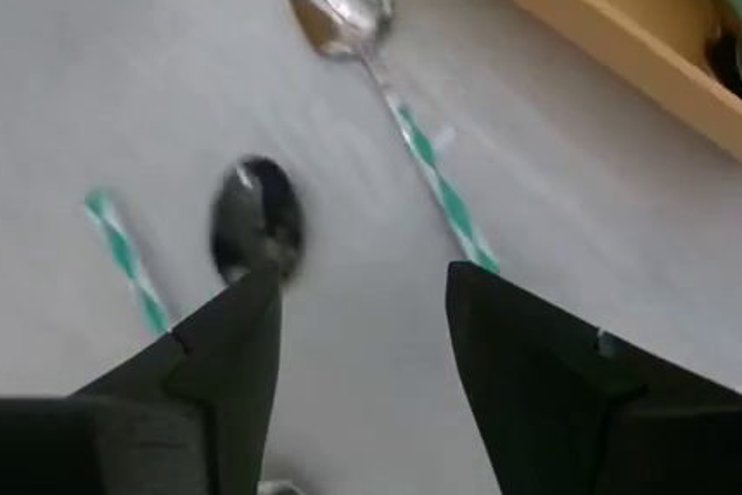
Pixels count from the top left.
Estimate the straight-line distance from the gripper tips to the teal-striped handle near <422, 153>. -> 0.113 m.
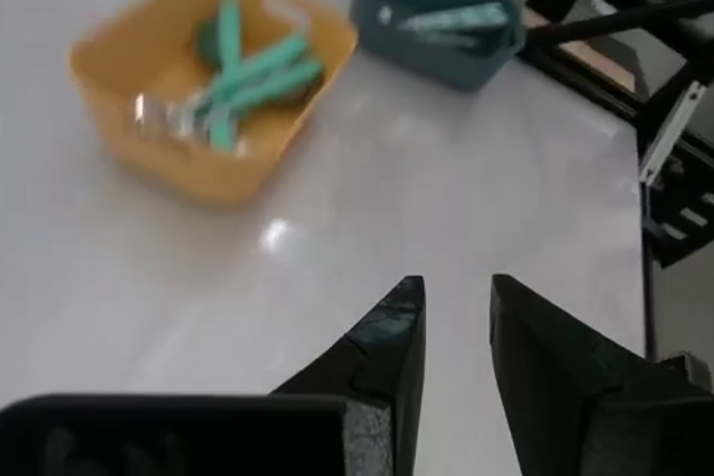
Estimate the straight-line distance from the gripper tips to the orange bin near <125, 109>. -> 0.269 m.
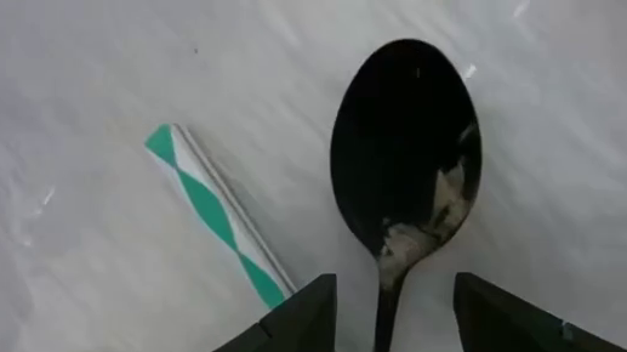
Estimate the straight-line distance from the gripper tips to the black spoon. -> 0.039 m.
